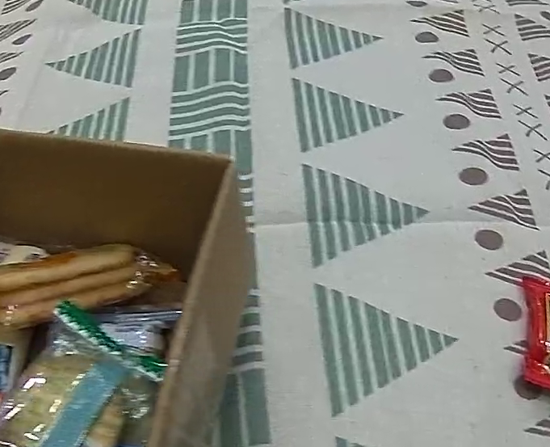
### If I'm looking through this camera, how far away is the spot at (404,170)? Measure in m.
about 0.371 metres

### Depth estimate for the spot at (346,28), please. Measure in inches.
about 17.9 inches

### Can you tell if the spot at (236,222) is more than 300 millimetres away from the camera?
no

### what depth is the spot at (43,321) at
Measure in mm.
about 251 millimetres

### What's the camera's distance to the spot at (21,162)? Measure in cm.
about 26.7 centimetres

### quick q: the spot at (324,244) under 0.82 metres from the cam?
yes

